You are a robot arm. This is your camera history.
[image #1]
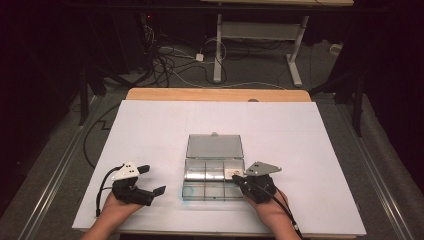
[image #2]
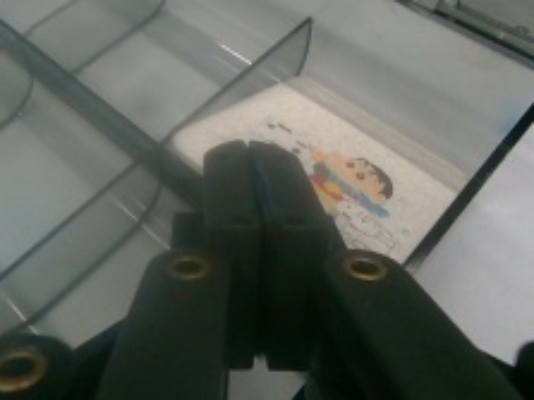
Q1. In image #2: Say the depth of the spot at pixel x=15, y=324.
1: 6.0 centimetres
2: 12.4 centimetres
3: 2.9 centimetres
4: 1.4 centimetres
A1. 2

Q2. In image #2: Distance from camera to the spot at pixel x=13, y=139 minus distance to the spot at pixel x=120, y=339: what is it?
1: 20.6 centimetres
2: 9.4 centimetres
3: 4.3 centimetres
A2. 2

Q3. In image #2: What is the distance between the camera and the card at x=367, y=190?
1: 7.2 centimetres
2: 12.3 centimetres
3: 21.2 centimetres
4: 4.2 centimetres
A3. 2

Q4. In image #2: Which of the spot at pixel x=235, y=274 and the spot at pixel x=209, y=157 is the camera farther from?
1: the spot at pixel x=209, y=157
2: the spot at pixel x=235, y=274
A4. 1

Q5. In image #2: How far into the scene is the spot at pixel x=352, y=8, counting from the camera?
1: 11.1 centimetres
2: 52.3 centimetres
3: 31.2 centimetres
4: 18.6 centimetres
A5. 4

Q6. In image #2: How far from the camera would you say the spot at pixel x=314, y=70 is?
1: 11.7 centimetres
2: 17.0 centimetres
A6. 2

